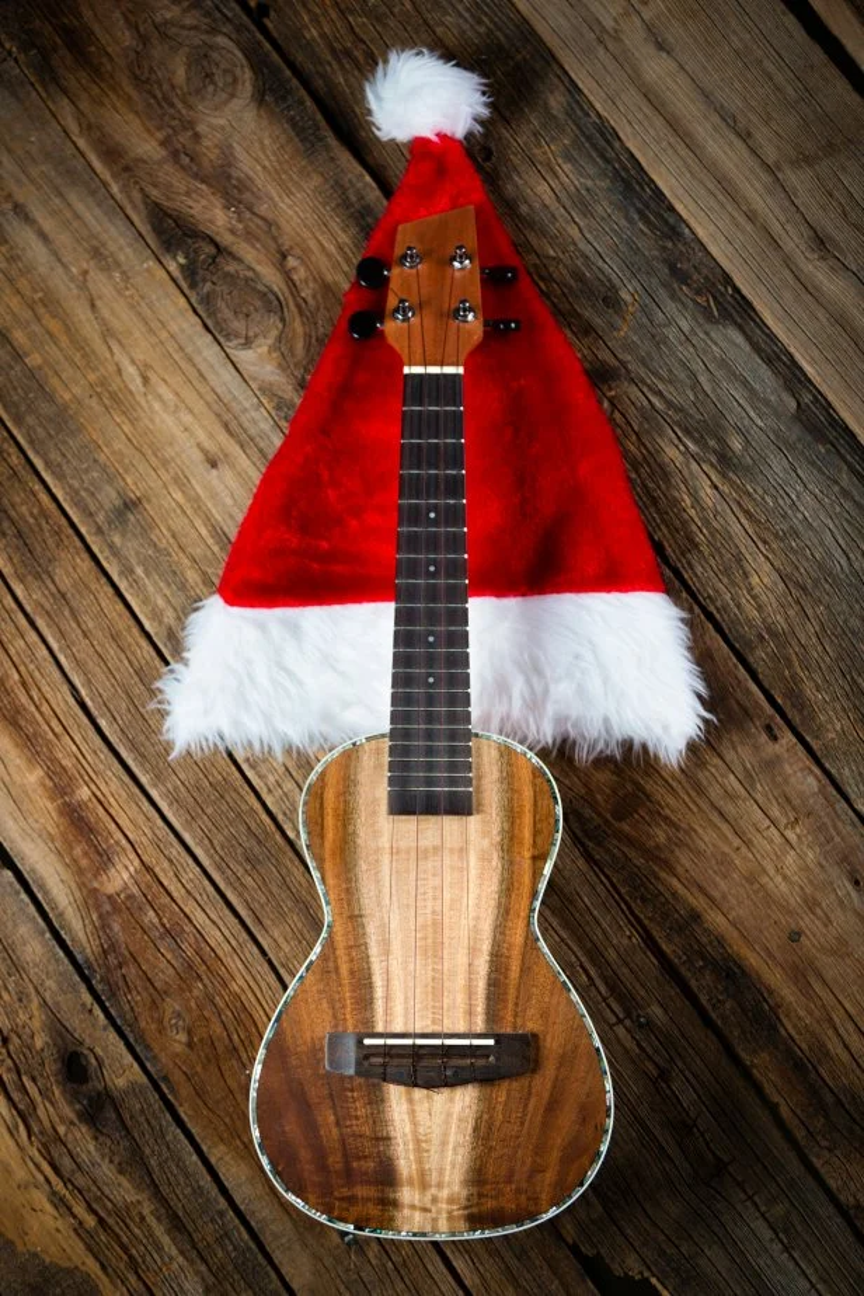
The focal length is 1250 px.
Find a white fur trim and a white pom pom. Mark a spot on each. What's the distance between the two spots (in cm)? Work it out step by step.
White fur trim: pixel (514, 673), depth ≈ 77.1 cm
White pom pom: pixel (425, 97), depth ≈ 79.3 cm
Difference across the image ≈ 36.8 cm
Depth difference = 79.3 - 77.1 = 2.2 cm
Straight-line distance = sqrt(difference across the image^2 + depth difference^2) = sqrt(36.8^2 + 2.2^2) = 36.9 cm
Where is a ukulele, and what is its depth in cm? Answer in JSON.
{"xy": [432, 880], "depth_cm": 70.2}
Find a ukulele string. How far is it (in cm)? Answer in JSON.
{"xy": [420, 658], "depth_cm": 72.2}
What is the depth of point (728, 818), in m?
0.821
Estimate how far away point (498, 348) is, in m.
0.803
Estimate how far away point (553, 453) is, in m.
0.795
